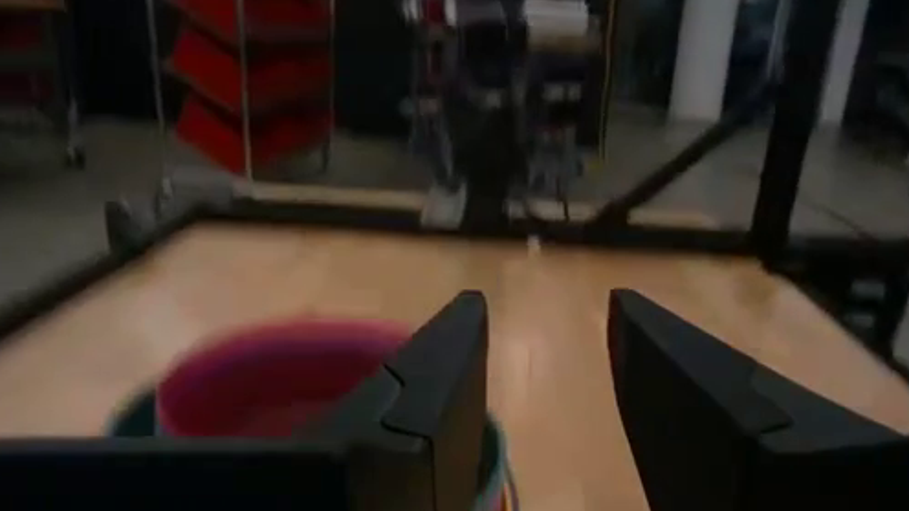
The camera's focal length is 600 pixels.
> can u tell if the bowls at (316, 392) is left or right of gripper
Left
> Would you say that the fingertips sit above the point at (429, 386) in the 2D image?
Yes
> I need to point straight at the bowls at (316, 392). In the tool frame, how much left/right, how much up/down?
0.096 m left, then 0.116 m down
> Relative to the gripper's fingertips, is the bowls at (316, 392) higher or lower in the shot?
Lower
